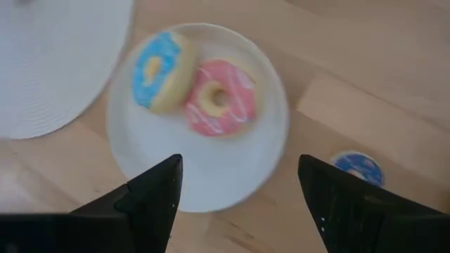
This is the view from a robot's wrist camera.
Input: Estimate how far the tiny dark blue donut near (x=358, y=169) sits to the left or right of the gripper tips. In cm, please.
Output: 11.0 cm to the right.
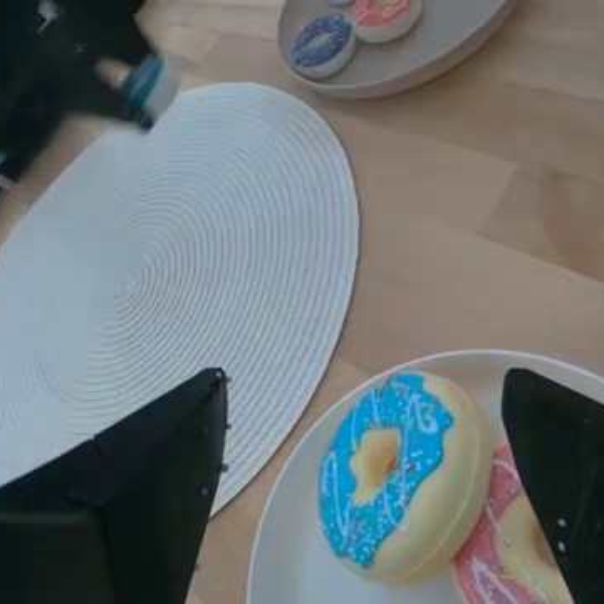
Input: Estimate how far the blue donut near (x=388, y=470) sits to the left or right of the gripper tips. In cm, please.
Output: 1.3 cm to the right.
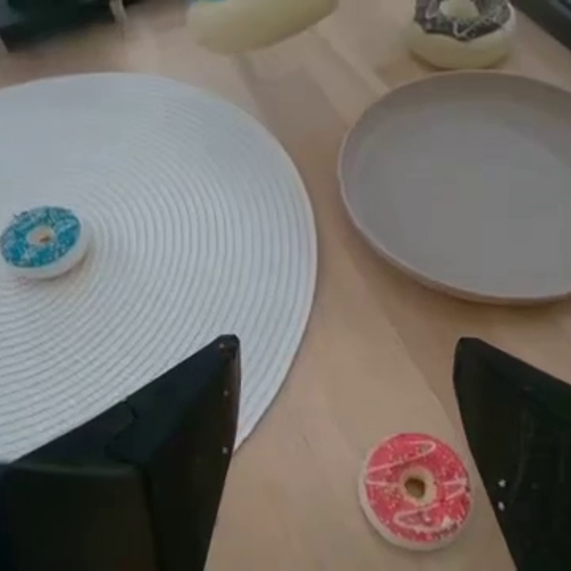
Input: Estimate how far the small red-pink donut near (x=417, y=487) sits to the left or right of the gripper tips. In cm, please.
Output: 4.0 cm to the right.
